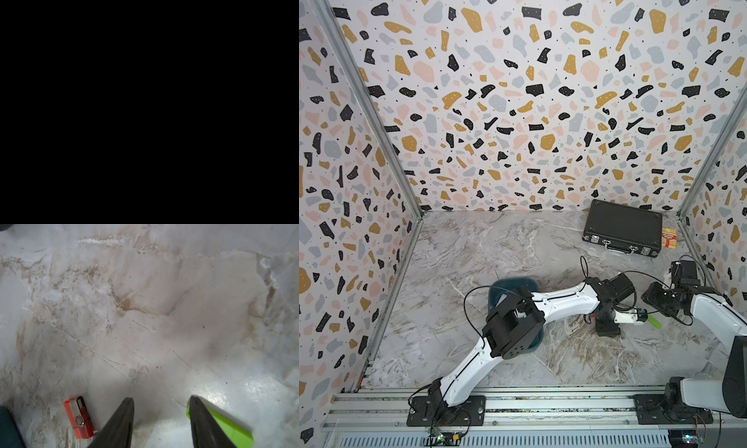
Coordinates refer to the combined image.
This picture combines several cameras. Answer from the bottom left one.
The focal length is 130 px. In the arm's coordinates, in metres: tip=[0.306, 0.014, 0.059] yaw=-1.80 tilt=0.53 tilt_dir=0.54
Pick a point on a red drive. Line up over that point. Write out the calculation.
Red drive: at (79, 416)
Spot straight below the gripper: (180, 376)
Error right in the picture ≈ -0.141 m
Error up in the picture ≈ -0.074 m
Picture right, in the arm's axes = (cos(yaw), sin(yaw)) = (cos(-1.80), sin(-1.80)) = (-0.227, -0.974)
Picture up, in the arm's axes = (-sin(yaw), cos(yaw)) = (0.974, -0.227)
Move = error right · picture right + error up · picture up = -0.141 · (-0.227, -0.974) + (-0.074) · (0.974, -0.227) = (-0.040, 0.154) m
Target = tip + move = (0.306, 0.014) + (-0.040, 0.154) = (0.266, 0.168) m
Length of the move = √((-0.040)² + 0.154²) = 0.159 m
Lined up already (within 0.02 m)? 0.159 ≥ 0.02, so no
